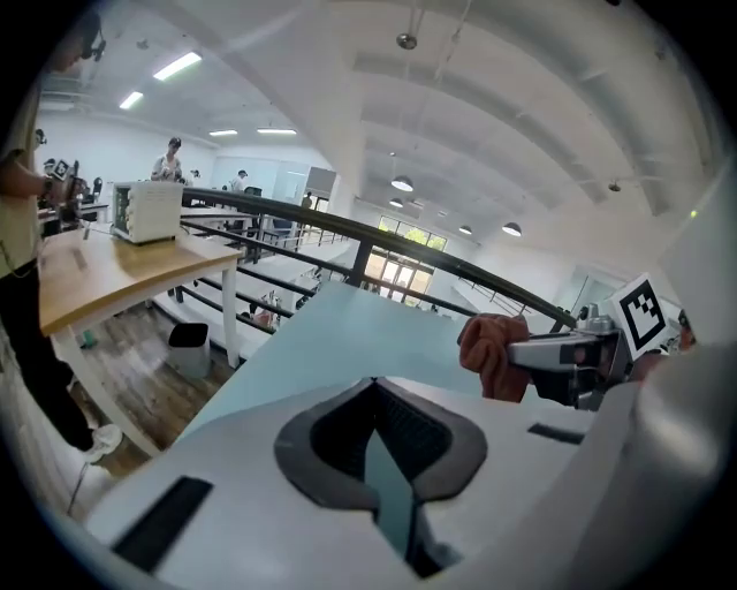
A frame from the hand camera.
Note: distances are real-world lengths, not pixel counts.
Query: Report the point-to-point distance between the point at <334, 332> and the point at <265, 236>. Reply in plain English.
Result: That's roughly 3.3 m.
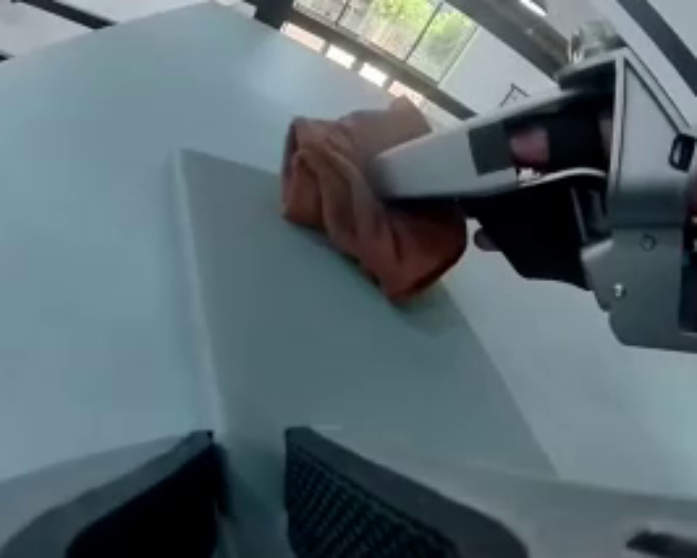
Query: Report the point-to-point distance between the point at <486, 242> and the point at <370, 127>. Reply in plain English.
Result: That's roughly 0.1 m.
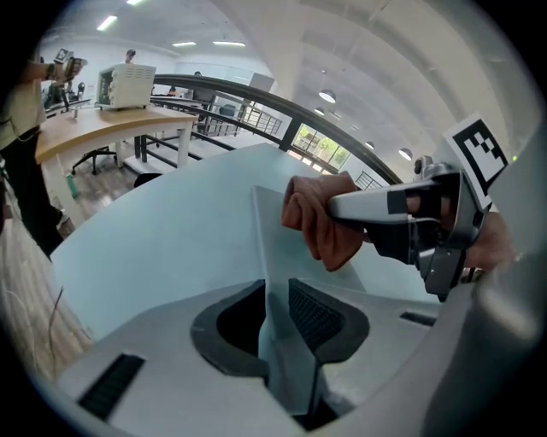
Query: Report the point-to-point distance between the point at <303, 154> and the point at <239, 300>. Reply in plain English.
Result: That's roughly 0.8 m.
